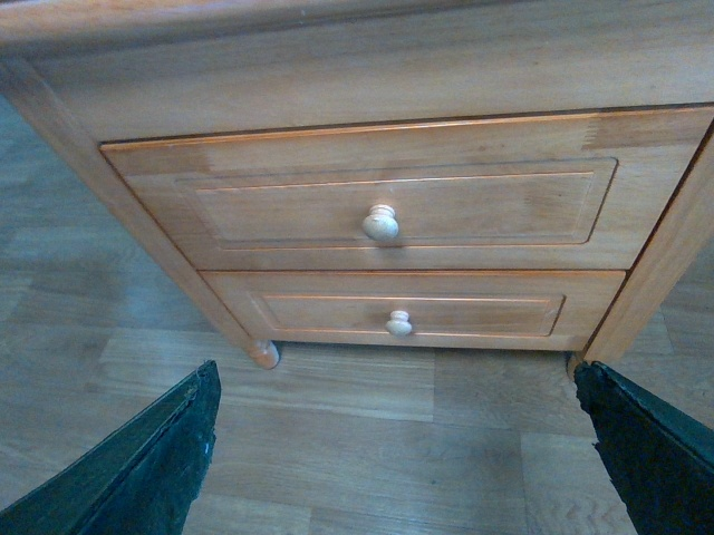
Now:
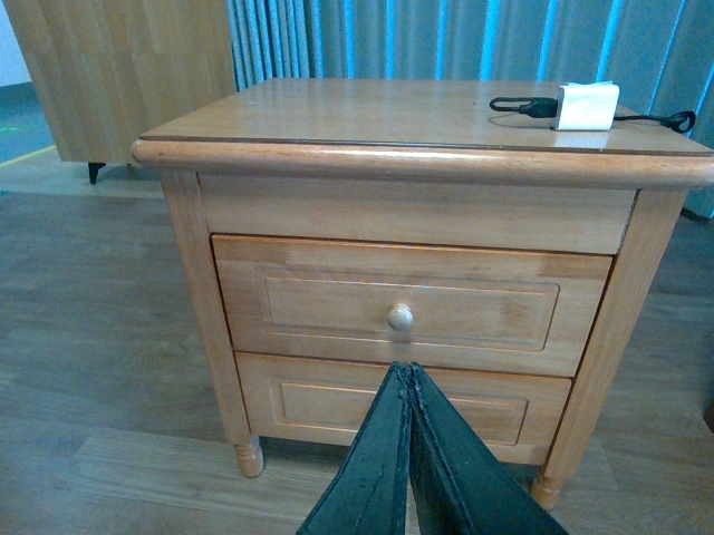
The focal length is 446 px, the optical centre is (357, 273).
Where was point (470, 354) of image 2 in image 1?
[485, 254]
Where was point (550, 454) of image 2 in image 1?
[592, 341]
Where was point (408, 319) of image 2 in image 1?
[391, 227]
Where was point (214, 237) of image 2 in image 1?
[104, 149]
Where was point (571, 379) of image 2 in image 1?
[626, 271]
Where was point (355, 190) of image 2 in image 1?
[267, 50]
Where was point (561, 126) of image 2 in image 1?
out of view
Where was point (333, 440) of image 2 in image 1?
[338, 340]
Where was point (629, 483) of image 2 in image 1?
[688, 344]
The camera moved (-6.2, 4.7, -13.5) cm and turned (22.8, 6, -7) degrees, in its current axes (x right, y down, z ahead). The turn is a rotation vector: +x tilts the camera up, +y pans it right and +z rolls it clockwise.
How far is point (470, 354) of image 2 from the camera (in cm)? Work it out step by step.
In image 1: (485, 254)
Lens distortion: small
With the camera's turn undone = (485, 254) rotated by (-22.8, -6, 7) degrees = (433, 451)
Parallax in y = 451 - 354 = 97 px
Pixels from centre = 451 - 273 = 178 px
Depth = (focal length · move down - pixels from centre · move ahead) / parallax = (446 · 4.7 - 178 · (-13.5)) / 97 = (2096.2 - (-2403)) / 97 = 4499.2 / 97 = 46.4 cm
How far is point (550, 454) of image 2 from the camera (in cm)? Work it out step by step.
In image 1: (592, 341)
Lens distortion: small
With the camera's turn undone = (592, 341) rotated by (-22.8, -6, 7) degrees = (546, 567)
Parallax in y = 567 - 454 = 113 px
Pixels from centre = 567 - 273 = 294 px
Depth = (focal length · move down - pixels from centre · move ahead) / parallax = (446 · 4.7 - 294 · (-13.5)) / 113 = (2096.2 - (-3969)) / 113 = 6065.2 / 113 = 53.7 cm
